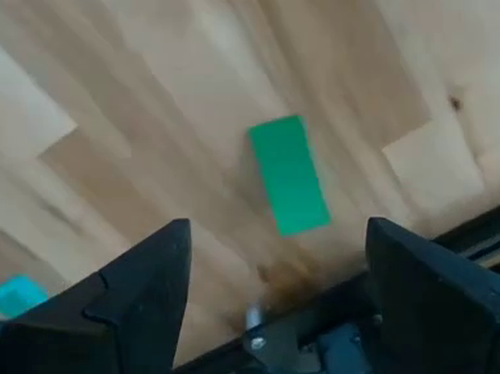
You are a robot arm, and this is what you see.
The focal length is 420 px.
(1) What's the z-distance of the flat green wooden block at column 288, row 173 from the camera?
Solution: 10.1 in.
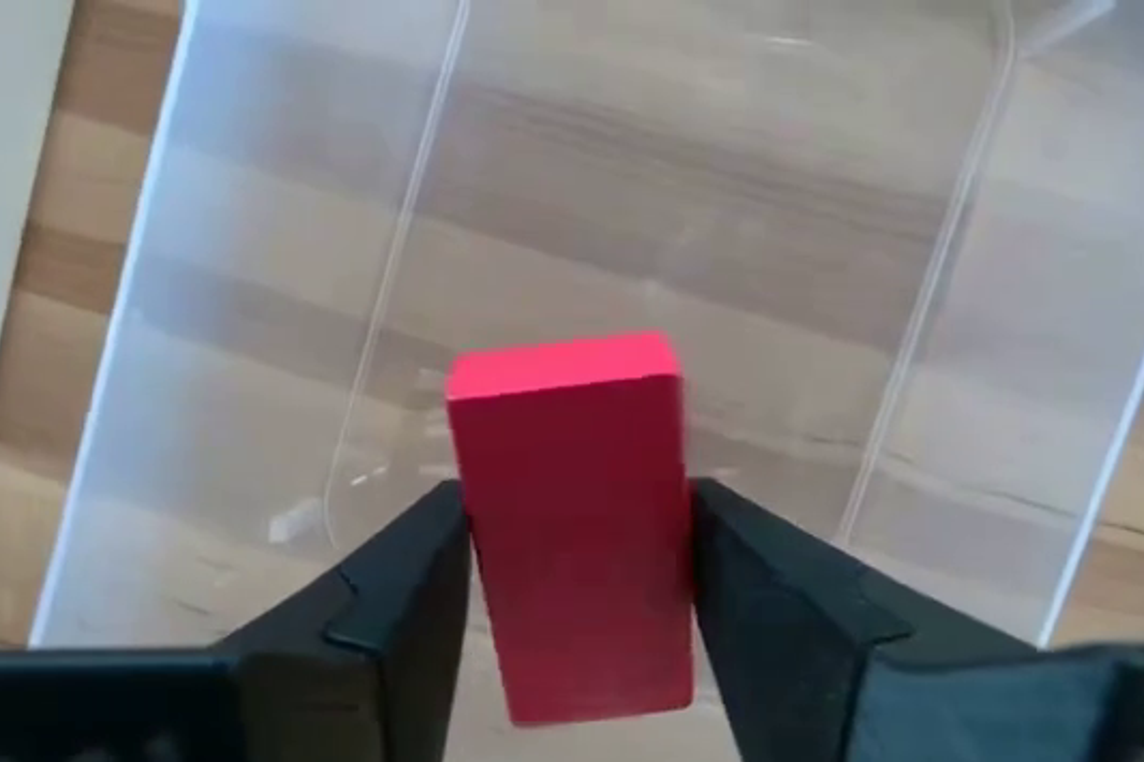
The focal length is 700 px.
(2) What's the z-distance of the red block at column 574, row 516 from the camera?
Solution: 3.6 in.
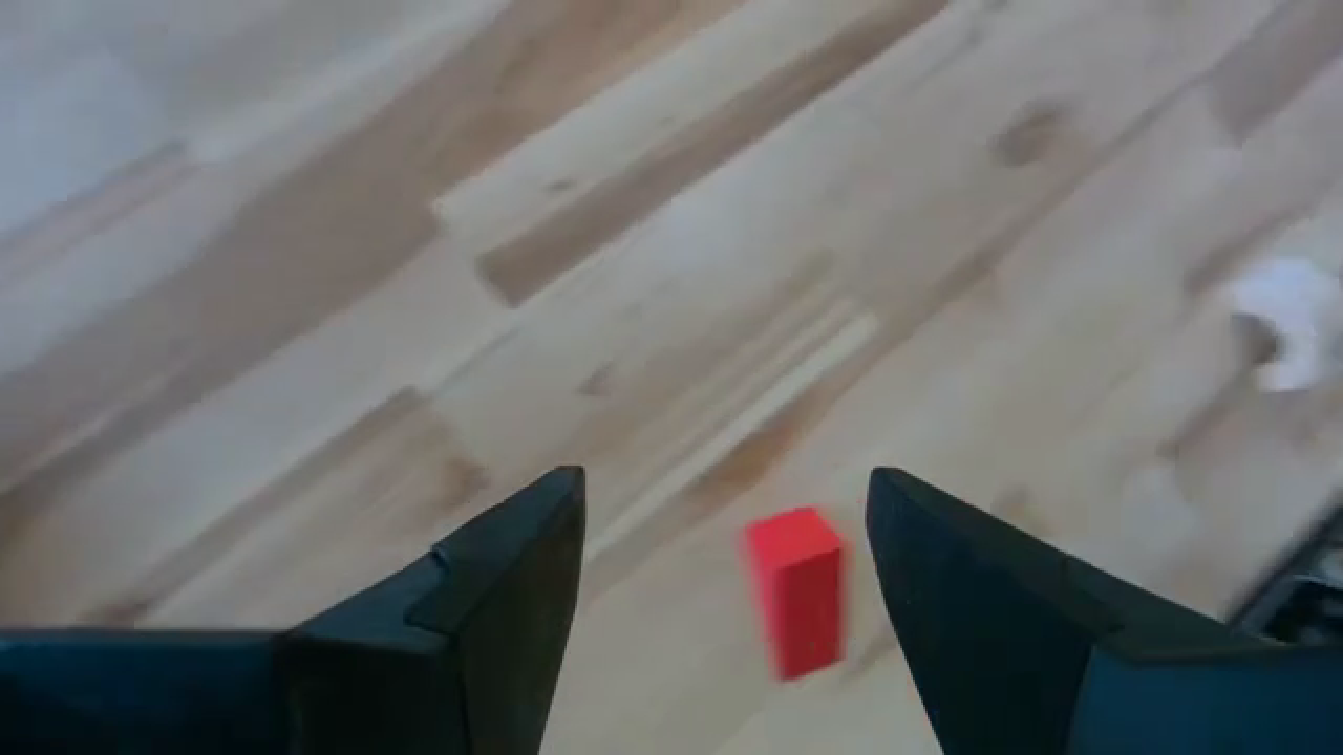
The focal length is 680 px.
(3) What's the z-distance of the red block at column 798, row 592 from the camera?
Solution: 10.1 in.
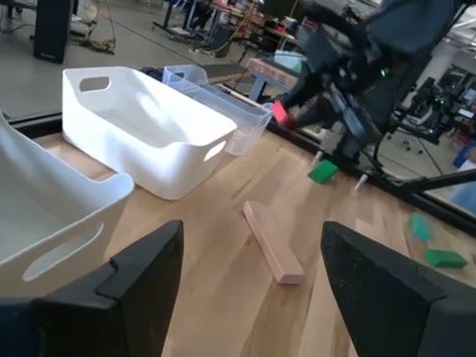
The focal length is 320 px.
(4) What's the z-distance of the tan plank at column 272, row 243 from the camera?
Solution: 14.1 in.
